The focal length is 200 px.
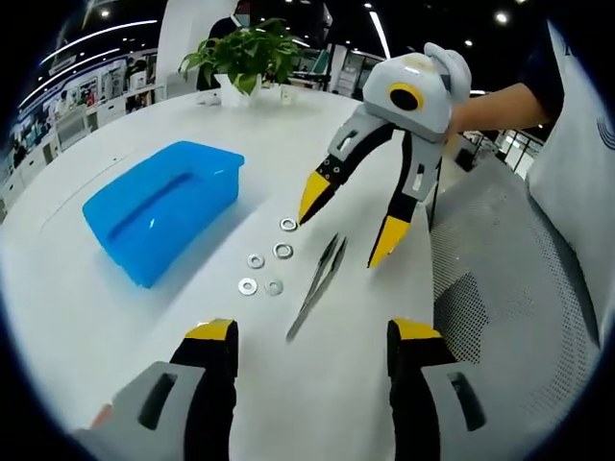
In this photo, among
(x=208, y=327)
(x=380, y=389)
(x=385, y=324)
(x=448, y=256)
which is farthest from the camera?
(x=448, y=256)

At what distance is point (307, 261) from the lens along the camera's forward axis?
7.50 inches

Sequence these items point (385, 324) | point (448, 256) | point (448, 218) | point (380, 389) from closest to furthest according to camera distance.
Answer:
point (380, 389) → point (385, 324) → point (448, 256) → point (448, 218)

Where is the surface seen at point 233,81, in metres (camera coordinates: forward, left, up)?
(0.443, 0.227, 0.443)

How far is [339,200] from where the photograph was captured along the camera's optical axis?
0.27 meters

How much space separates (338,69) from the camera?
15.916 ft

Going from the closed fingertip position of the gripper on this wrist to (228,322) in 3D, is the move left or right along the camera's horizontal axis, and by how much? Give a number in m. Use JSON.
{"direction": "left", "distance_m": 0.049}

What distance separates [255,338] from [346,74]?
7.03 meters

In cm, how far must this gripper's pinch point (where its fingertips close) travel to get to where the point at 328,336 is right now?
3.5

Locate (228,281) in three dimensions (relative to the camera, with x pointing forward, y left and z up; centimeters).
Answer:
(15.7, 7.0, -4.2)

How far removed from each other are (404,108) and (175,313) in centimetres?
23.9

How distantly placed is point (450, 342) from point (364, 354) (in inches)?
4.76

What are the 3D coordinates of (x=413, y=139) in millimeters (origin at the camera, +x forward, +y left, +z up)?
(152, -92, 83)

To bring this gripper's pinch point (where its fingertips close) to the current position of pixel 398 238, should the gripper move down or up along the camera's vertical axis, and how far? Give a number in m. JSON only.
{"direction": "up", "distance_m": 0.053}

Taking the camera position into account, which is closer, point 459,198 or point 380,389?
point 380,389

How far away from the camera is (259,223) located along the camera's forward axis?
214 mm

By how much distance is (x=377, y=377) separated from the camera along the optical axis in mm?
120

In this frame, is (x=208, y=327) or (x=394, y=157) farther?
(x=394, y=157)

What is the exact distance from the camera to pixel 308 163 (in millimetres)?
334

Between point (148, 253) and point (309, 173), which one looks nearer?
point (148, 253)

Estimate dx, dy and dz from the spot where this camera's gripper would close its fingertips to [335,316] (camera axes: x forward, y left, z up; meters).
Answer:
(0.040, -0.017, -0.011)

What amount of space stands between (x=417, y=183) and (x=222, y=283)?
18.7 centimetres

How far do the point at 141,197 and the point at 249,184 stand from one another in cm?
15.0

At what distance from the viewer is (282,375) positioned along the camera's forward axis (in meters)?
0.11

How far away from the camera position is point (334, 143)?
0.18 m

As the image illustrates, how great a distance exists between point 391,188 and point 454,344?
26.8 cm

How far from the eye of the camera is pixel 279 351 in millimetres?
126
